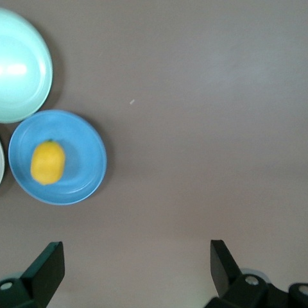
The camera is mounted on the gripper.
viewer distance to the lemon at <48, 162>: 466 millimeters
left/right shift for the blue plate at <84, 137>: left 125 millimeters
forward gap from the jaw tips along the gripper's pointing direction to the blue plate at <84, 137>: 349 millimeters
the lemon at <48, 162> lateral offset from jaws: left 184 millimeters
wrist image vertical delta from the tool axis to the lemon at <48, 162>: up 10 millimeters
